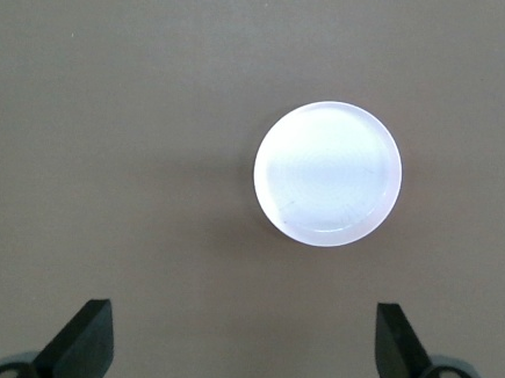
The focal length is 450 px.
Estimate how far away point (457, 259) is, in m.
0.598
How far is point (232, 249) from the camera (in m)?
0.590
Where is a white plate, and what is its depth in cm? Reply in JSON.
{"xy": [327, 165], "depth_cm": 57.1}
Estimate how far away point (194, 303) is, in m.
0.600
